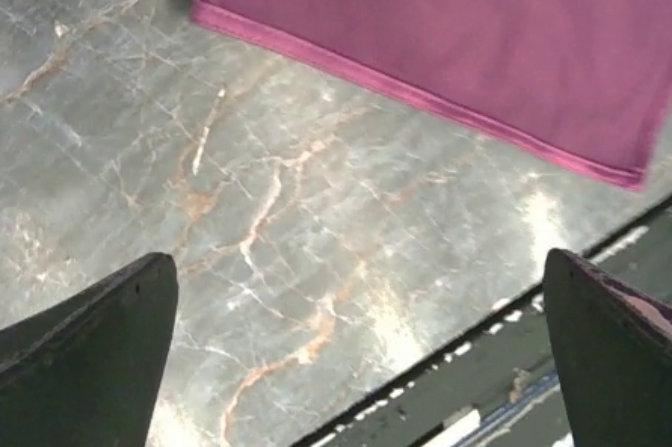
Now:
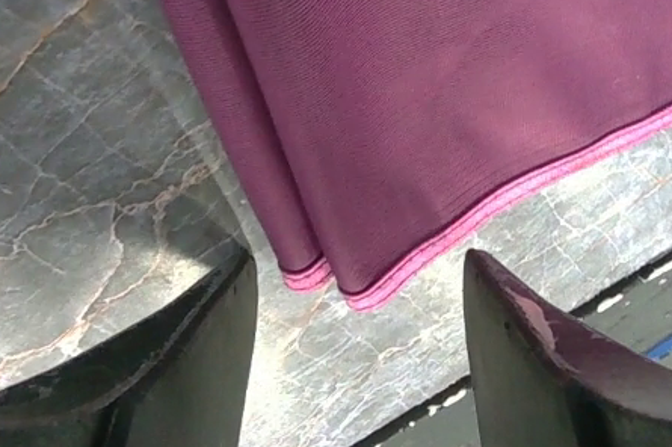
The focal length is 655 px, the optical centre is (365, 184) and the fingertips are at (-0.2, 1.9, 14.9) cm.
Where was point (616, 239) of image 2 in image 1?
[557, 227]
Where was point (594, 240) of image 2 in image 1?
[541, 226]
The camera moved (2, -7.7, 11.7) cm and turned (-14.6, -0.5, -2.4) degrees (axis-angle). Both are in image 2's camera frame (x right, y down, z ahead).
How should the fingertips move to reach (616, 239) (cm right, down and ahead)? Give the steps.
In image 1: (557, 227)
Lens distortion: small
With the camera's turn undone = (557, 227) rotated by (14.6, 0.5, 2.4) degrees = (568, 67)
Disparity in y = 67 - 239 = -172 px
Pixels from centre = 67 - 184 = -117 px
Depth = (focal length * move down - pixels from centre * move ahead) / disparity = (655 * (-7.7) - (-117) * 11.7) / (-172) = (-5043.5 - (-1368.9)) / (-172) = -3674.6 / (-172) = 21.4 cm
Right of the camera = (x - centre x) * depth / focal length = (616 - 365) * 21.4 / 655 = 8.2 cm
Down from the camera = (y - centre y) * depth / focal length = (239 - 184) * 21.4 / 655 = 1.8 cm
From the fingertips = (right, down, depth) - fingertips = (8.2, 1.8, 21.4) - (-0.2, 1.9, 14.9) = (8.4, -0.1, 6.5) cm
If I closed now, would that point be between the fingertips? no
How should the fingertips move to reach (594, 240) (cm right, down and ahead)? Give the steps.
In image 1: (541, 226)
Lens distortion: small
With the camera's turn undone = (541, 226) rotated by (14.6, 0.5, 2.4) degrees = (551, 65)
Disparity in y = 65 - 240 = -175 px
Pixels from centre = 65 - 184 = -119 px
Depth = (focal length * move down - pixels from centre * move ahead) / disparity = (655 * (-7.7) - (-119) * 11.7) / (-175) = (-5043.5 - (-1392.3)) / (-175) = -3651.2 / (-175) = 20.9 cm
Right of the camera = (x - centre x) * depth / focal length = (594 - 365) * 20.9 / 655 = 7.3 cm
Down from the camera = (y - centre y) * depth / focal length = (240 - 184) * 20.9 / 655 = 1.8 cm
From the fingertips = (right, down, depth) - fingertips = (7.3, 1.8, 20.9) - (-0.2, 1.9, 14.9) = (7.5, -0.1, 6.0) cm
If I closed now, would that point be between the fingertips? no
